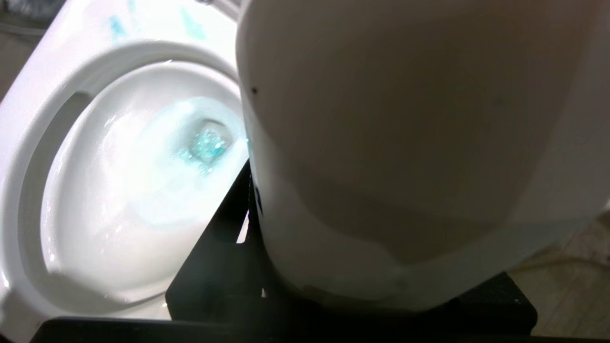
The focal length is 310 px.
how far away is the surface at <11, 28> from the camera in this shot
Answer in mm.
The surface at <11, 28> sits about 468 millimeters away.
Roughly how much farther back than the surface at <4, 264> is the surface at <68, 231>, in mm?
By about 68 millimeters.
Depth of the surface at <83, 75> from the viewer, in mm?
Roughly 377 millimeters.
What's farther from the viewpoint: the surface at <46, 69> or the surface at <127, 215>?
Looks like the surface at <127, 215>.
